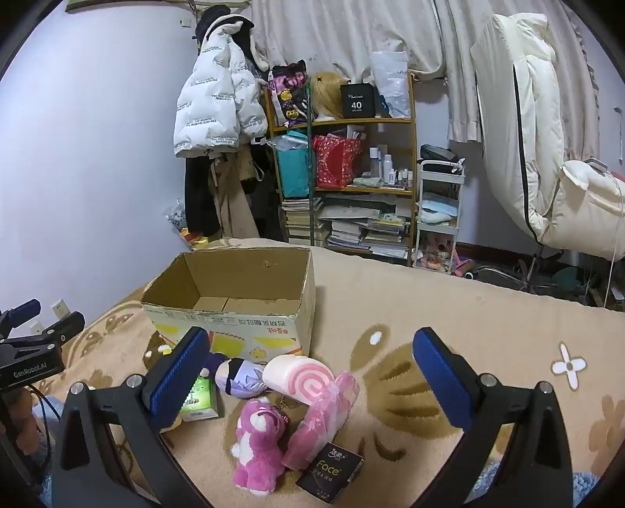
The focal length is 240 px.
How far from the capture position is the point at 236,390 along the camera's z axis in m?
0.249

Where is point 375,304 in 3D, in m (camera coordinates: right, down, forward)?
(0.114, 0.081, 0.413)

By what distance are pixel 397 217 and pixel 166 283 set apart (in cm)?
104.2

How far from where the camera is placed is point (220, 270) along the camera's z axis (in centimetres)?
41.4

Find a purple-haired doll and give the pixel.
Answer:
[238, 376]

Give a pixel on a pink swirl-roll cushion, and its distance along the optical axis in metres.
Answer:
(299, 378), 0.235 metres

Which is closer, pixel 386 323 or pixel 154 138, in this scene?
pixel 386 323

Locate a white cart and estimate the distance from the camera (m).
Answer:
(440, 210), 0.938 m

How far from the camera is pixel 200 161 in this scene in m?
1.060

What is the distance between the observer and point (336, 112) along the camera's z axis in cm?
97.5

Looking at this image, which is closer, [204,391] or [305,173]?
[204,391]

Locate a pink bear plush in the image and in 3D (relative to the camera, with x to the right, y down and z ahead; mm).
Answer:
(259, 445), at (-52, 189, 187)

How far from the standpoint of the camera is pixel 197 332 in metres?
0.093

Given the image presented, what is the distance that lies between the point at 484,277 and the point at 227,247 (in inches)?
46.82

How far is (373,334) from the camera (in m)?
0.356

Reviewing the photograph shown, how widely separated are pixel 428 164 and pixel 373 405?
0.911 meters

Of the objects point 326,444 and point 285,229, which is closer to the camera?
point 326,444

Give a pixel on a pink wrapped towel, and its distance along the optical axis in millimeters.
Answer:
(324,422), 216 millimeters

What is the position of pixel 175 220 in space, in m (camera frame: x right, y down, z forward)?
(-0.761, -0.215, 1.185)

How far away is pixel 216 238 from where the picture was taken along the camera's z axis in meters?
1.284

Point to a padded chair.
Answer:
[547, 156]

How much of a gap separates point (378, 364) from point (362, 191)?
0.902 metres

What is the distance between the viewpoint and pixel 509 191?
59.5 cm
